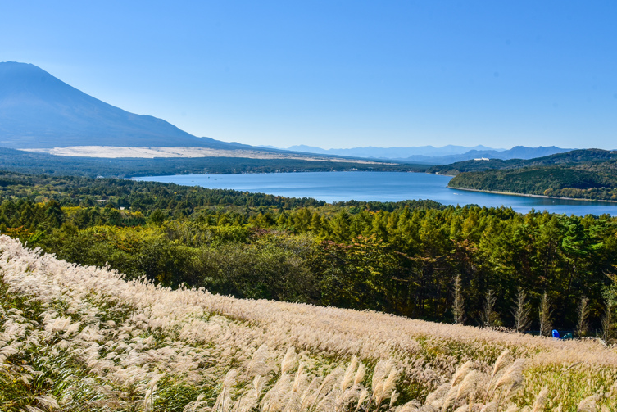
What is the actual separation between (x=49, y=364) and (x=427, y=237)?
1424 inches

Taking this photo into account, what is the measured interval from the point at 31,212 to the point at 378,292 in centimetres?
4143

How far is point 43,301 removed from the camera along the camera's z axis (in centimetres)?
484

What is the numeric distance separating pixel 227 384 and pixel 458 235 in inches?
1538

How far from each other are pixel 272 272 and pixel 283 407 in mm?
28947

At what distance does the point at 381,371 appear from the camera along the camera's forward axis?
3.69 m

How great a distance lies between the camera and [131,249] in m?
30.4

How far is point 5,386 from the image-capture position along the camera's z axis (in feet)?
9.89

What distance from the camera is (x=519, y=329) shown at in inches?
1199

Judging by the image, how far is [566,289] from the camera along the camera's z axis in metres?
37.5

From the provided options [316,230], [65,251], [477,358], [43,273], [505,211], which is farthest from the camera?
[505,211]

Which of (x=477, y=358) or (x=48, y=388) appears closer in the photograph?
(x=48, y=388)

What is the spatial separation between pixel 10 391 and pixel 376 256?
33.9 m

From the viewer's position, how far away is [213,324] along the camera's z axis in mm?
5832

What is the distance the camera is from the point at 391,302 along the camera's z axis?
3737cm

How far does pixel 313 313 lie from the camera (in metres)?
11.2

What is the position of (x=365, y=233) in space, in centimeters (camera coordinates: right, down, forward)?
(502, 254, 3782)

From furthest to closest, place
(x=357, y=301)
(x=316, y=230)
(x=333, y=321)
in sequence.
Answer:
1. (x=316, y=230)
2. (x=357, y=301)
3. (x=333, y=321)

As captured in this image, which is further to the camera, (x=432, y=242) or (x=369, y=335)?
(x=432, y=242)

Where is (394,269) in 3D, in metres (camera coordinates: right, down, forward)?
(7.41, 5.68, 36.60)

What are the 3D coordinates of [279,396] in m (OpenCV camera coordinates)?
(-0.22, 1.38, 2.92)

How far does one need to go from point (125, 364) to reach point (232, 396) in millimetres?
991

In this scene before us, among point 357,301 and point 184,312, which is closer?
point 184,312
